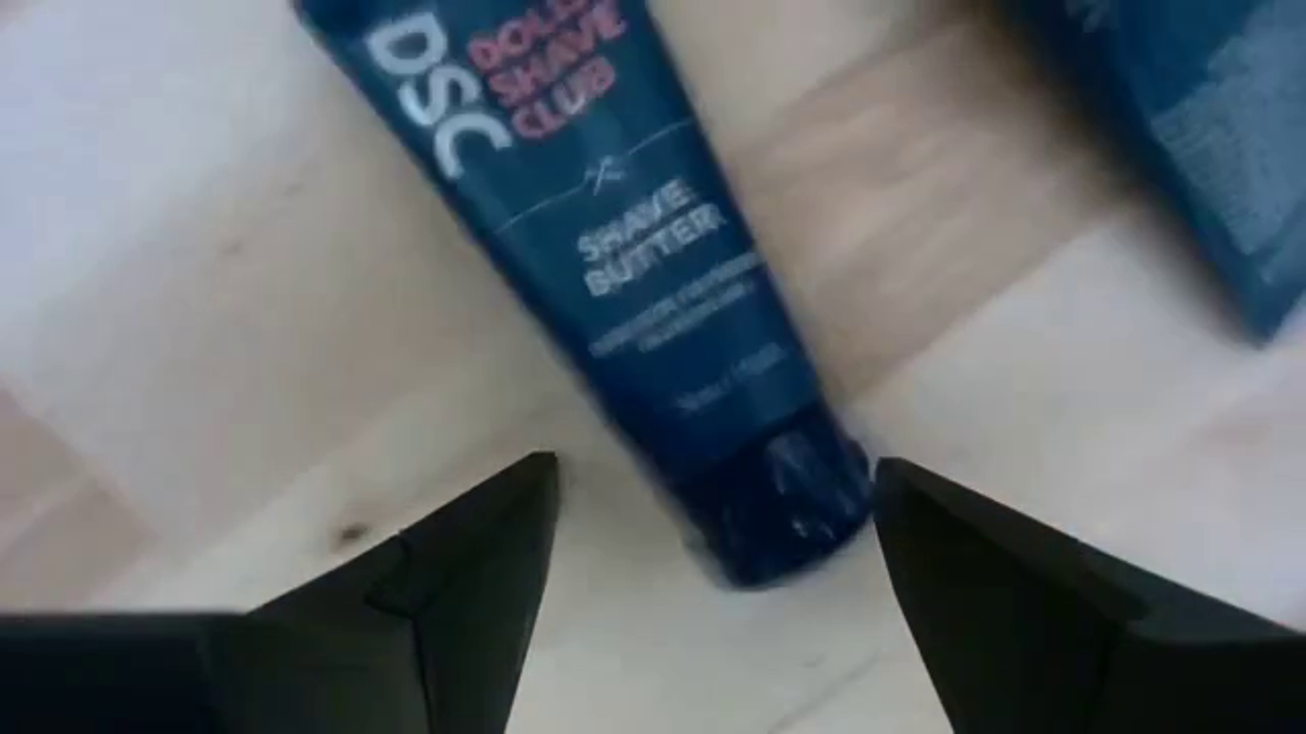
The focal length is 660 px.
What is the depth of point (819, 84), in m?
0.098
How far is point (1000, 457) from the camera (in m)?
0.110
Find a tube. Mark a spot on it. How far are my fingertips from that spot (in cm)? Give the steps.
Where the fingertips would meet: pixel (717, 483), depth ≈ 10.9 cm
Tube: pixel (523, 90), depth ≈ 7.8 cm
Ahead = object depth - fingertip depth = 7.8 - 10.9 = -3.1 cm
Right of the fingertips ≈ -2.6 cm
Down from the fingertips ≈ -5.2 cm
Straight-line distance = √(ahead² + right² + down²) = √((-3.1)² + (-2.6)² + (-5.2)²) = 6.6 cm
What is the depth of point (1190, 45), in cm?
9.1
